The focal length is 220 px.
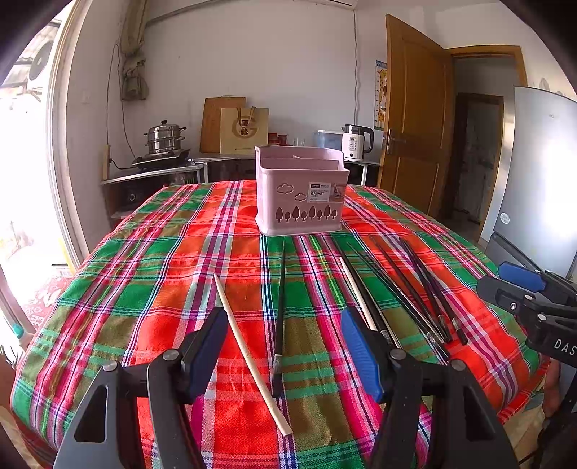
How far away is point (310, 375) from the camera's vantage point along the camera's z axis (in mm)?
158

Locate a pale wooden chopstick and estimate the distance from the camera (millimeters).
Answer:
(246, 355), 166 millimeters

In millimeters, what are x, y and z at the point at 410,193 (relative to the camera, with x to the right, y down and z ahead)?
(986, -464, 1518)

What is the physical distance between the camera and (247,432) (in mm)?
112

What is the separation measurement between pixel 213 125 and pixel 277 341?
164.5cm

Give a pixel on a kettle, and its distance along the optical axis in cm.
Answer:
[355, 143], 121.7 cm

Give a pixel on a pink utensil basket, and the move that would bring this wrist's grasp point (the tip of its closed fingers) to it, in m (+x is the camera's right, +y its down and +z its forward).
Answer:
(301, 189), offset (0.024, -0.132, 0.205)

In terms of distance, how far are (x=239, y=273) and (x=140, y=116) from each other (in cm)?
180.5

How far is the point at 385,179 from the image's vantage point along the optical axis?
4.543 feet

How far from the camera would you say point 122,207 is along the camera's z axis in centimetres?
122.0

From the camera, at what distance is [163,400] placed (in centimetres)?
4.7

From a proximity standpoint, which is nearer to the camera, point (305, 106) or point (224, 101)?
point (224, 101)

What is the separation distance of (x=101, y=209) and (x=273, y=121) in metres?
1.38

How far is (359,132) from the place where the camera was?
3.919ft

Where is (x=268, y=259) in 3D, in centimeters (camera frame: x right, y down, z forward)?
(-2.4, 1.0, 30.0)

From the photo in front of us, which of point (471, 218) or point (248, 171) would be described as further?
point (471, 218)

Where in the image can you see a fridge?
(537, 180)

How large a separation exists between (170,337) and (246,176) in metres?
1.52

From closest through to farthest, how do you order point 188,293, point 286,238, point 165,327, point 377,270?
point 165,327 < point 188,293 < point 377,270 < point 286,238

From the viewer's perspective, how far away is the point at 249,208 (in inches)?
17.70

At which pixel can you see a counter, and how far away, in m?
(163, 173), 1.081 m

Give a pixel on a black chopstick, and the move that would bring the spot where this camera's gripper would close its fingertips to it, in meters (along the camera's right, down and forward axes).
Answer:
(280, 318), offset (-0.006, 0.029, 0.080)

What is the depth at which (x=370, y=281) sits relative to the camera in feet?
0.88
